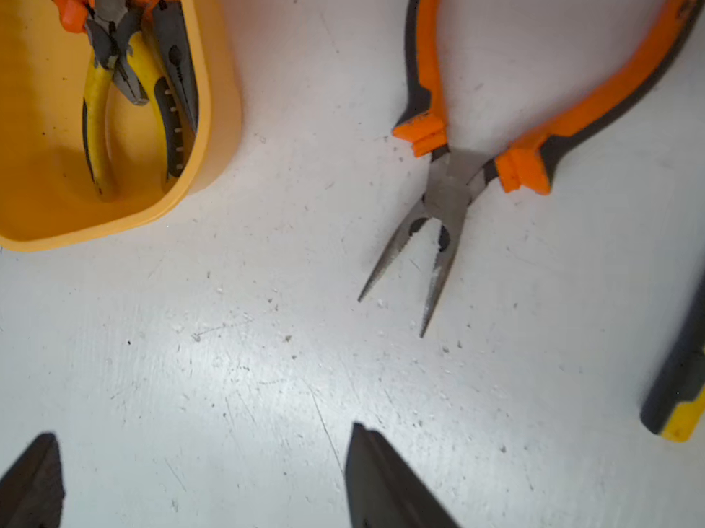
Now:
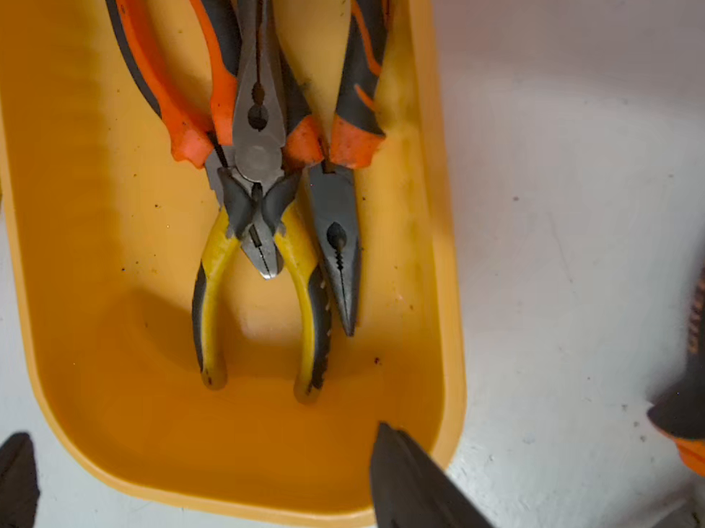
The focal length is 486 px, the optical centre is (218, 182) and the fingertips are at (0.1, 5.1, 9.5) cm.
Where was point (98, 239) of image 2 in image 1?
[21, 106]
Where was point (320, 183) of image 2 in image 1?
[160, 17]
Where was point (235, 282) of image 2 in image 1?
[119, 119]
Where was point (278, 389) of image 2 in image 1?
[153, 190]
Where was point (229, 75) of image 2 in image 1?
out of view
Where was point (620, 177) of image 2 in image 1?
out of view
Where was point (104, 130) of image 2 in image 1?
[22, 29]
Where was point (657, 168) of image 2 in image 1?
out of view
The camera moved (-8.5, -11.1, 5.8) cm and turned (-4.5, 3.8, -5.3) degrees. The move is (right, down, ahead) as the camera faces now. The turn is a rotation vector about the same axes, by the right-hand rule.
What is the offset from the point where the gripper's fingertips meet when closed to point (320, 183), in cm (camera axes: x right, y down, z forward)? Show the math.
Same point in image 1: (160, 17)
Lens distortion: small
Without the rotation = (160, 17) rotated by (4.5, -3.8, 5.3) degrees = (143, -35)
Disparity in y = -35 - 183 = -218 px
Pixels from centre = -35 - 182 = -217 px
Depth = (focal length * move down - pixels from centre * move ahead) / disparity = (486 * (-11.1) - (-217) * 5.8) / (-218) = (-5394.6 - (-1258.6)) / (-218) = -4136 / (-218) = 19.0 cm
Right of the camera = (x - centre x) * depth / focal length = (320 - 218) * 19.0 / 486 = 4.0 cm
Down from the camera = (y - centre y) * depth / focal length = (183 - 182) * 19.0 / 486 = 0.0 cm
Offset = (right, down, depth) - fingertips = (4.0, 0.0, 19.0) - (0.1, 5.1, 9.5) = (3.9, -5.1, 9.5) cm
Between the fingers? no
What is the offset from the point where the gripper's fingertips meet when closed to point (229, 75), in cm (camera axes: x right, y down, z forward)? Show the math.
Same point in image 1: out of view, so can't triangulate
Depth: about 21.0 cm
Right of the camera: about 0.5 cm
Down from the camera: about -4.3 cm
Offset = (right, down, depth) - fingertips = (0.5, -4.3, 21.0) - (0.1, 5.1, 9.5) = (0.4, -9.4, 11.5) cm
Between the fingers? no
